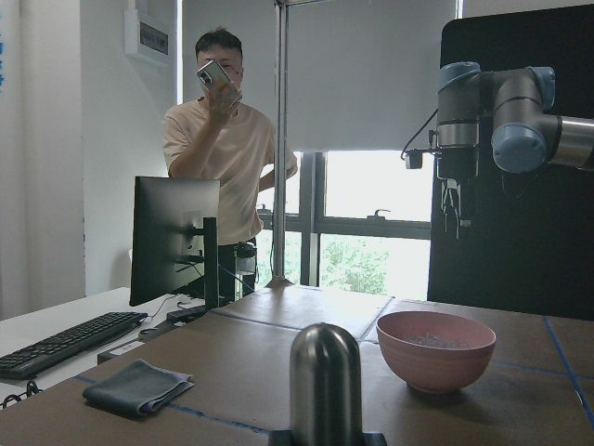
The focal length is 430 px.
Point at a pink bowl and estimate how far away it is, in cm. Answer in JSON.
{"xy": [440, 352], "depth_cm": 56.8}
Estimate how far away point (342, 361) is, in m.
0.15
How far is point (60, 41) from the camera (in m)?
2.20
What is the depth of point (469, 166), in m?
0.78
